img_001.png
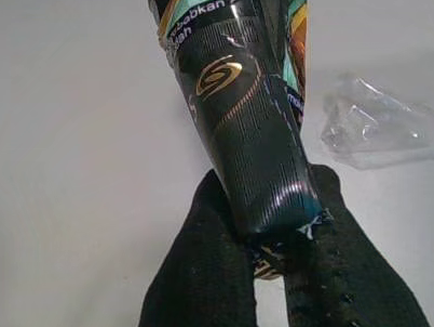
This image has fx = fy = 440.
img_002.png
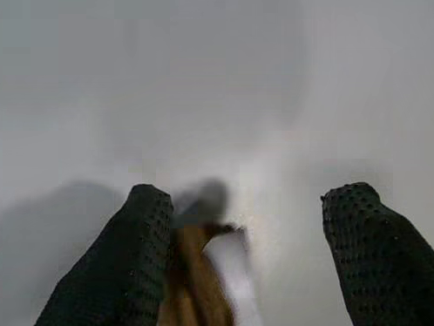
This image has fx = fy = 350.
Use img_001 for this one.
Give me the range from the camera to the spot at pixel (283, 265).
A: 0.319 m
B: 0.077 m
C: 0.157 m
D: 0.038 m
B: 0.077 m

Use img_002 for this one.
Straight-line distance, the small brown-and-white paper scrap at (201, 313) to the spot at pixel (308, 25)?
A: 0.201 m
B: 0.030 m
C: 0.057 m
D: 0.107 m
D: 0.107 m

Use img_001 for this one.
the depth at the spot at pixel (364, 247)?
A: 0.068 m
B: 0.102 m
A: 0.068 m

